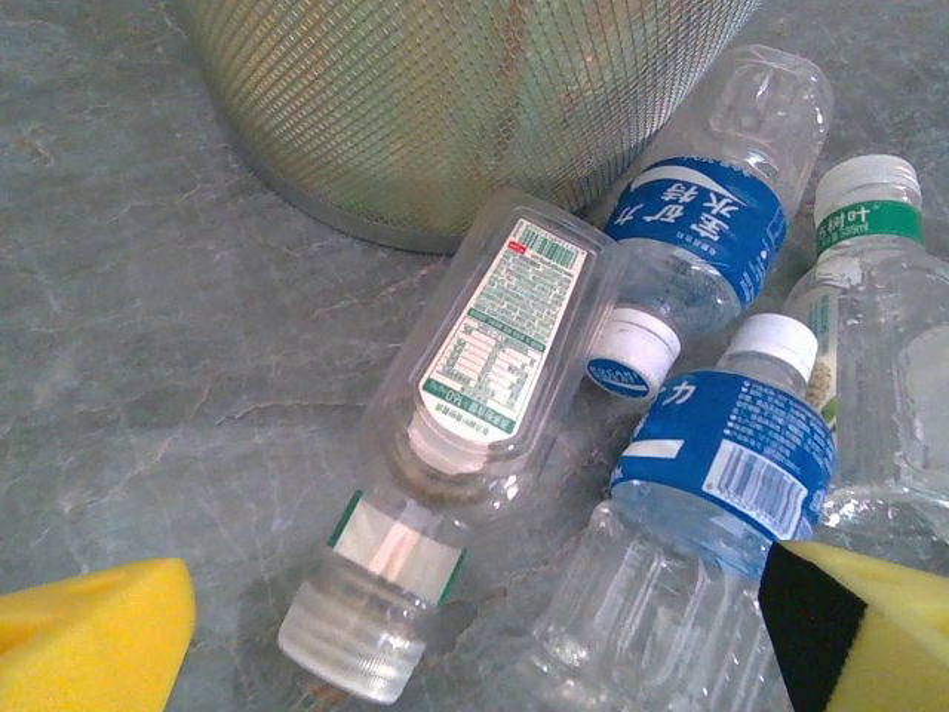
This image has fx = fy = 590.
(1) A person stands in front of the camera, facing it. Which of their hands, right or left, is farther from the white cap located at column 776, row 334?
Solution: right
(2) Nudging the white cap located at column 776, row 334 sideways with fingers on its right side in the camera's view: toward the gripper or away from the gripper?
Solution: toward the gripper
